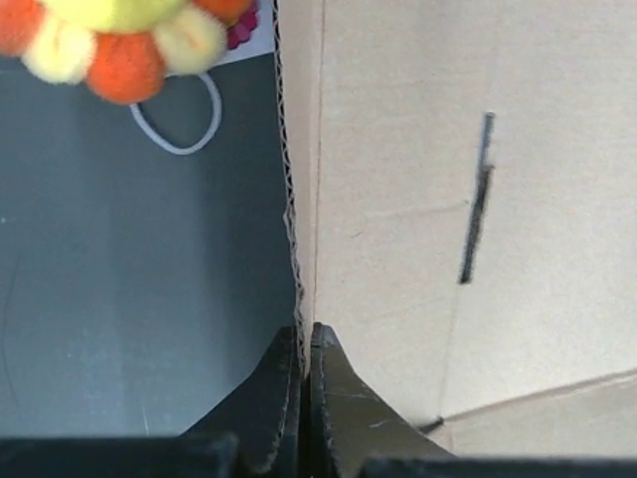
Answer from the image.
Query: what is distance of the point at (443, 34) to the camera
(Unit: mm) Leave out the unit.
Result: 166
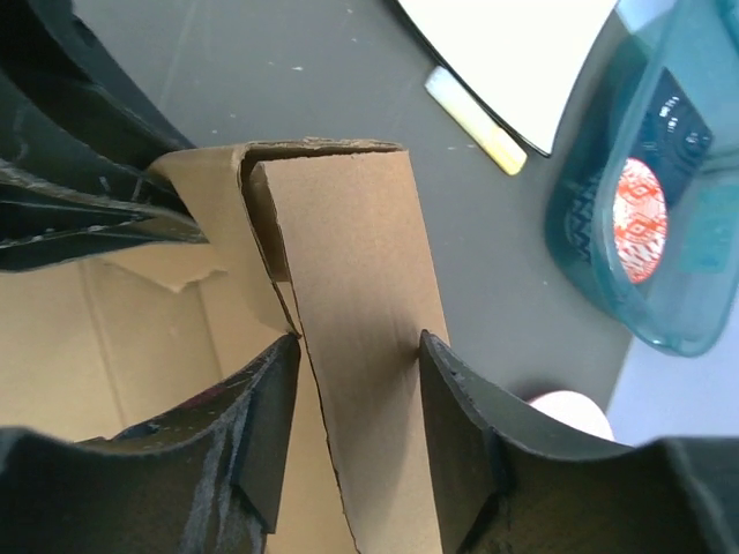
Query: what is distance of the point at (38, 81) to the camera
(Unit: mm) Leave out the unit.
Result: 112
